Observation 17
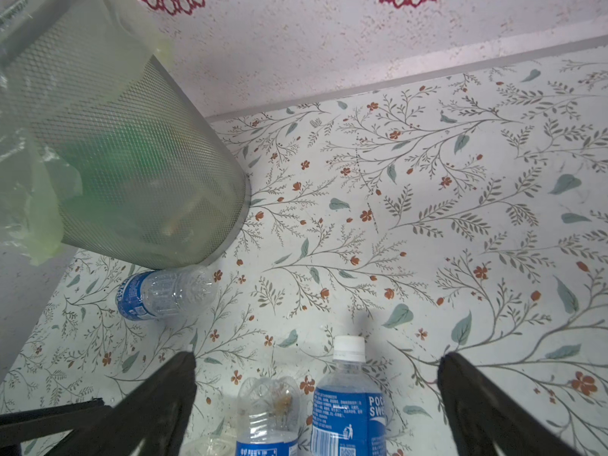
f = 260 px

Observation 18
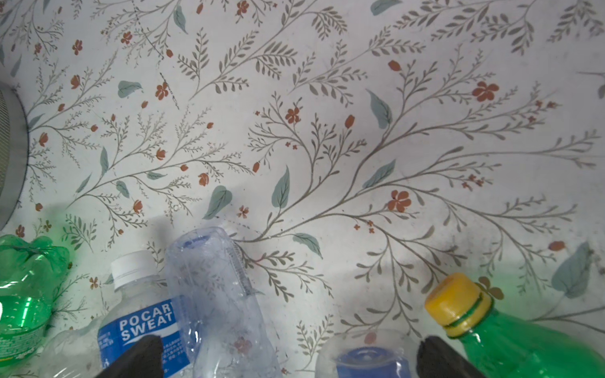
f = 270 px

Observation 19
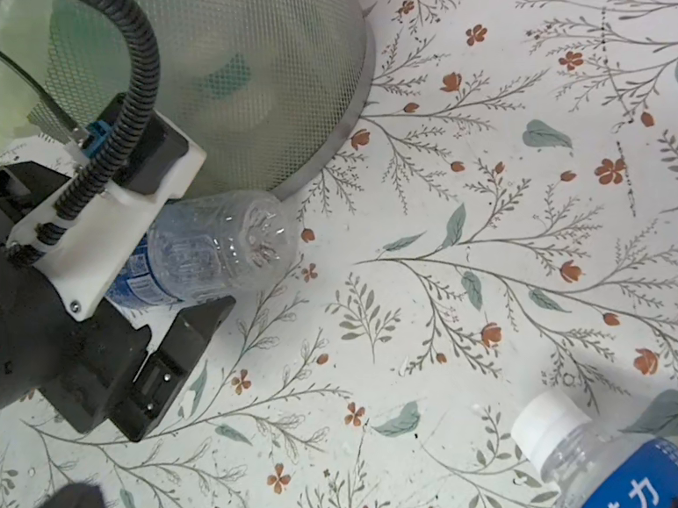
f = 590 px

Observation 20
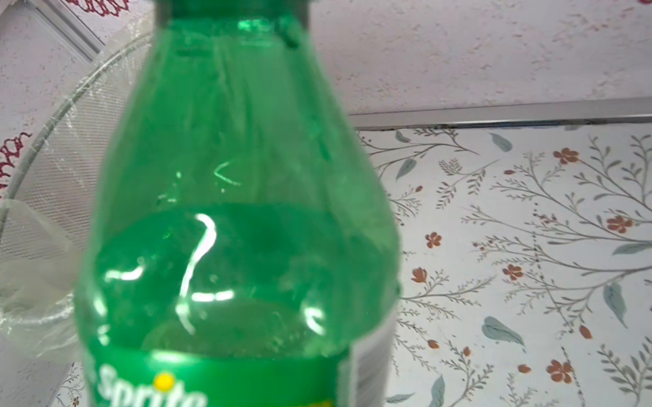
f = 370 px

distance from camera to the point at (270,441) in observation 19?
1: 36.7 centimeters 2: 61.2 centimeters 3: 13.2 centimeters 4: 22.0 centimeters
1
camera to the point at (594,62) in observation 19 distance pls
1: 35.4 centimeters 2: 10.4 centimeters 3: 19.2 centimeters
1
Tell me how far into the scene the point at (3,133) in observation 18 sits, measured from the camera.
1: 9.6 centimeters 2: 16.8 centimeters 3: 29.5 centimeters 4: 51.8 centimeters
3
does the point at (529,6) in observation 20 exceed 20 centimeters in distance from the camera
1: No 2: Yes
2
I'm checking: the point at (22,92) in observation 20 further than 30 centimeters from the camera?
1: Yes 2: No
1
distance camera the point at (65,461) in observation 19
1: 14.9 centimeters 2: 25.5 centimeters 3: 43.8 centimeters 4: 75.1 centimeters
3
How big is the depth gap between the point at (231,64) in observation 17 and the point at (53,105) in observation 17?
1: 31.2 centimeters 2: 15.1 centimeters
1
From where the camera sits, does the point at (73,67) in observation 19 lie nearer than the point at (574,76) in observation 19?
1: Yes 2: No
1
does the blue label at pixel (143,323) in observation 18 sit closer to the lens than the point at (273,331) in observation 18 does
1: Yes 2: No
1
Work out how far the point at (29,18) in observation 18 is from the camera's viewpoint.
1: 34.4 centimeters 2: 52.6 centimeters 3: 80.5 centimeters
1
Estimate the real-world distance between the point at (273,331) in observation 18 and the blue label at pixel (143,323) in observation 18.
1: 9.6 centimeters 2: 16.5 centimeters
1
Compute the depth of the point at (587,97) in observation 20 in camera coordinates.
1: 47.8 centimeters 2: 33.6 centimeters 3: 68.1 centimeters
1
